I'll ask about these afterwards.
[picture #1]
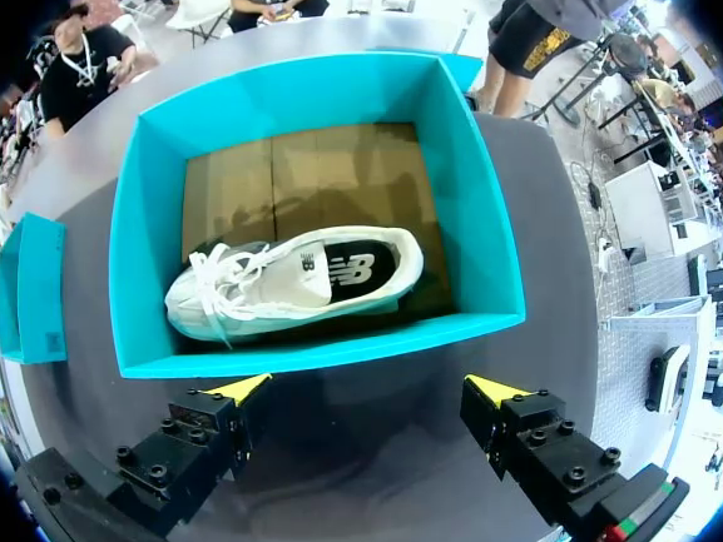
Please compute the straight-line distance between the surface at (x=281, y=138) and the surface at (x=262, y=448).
44 centimeters
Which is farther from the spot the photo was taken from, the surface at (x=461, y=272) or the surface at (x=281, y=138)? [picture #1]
the surface at (x=281, y=138)
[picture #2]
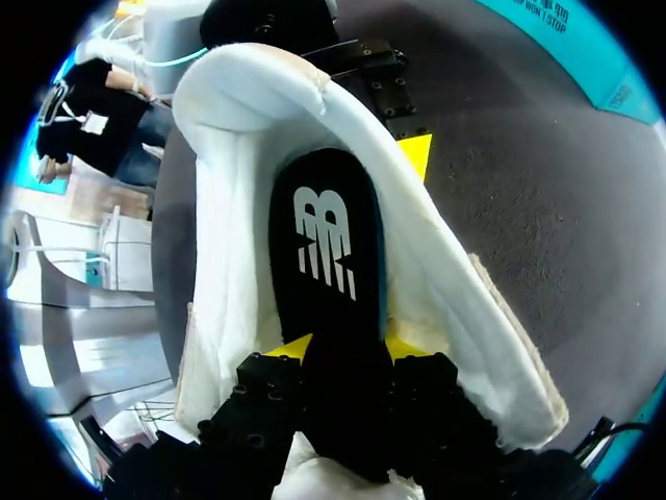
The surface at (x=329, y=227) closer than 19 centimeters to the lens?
yes
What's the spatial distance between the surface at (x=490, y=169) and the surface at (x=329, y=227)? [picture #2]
11 centimeters
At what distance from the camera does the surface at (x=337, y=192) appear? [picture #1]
33 centimeters
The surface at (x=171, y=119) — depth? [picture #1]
22 centimeters
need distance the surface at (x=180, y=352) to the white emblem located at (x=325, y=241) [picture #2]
28 centimeters
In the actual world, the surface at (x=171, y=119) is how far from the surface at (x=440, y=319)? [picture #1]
41 centimeters
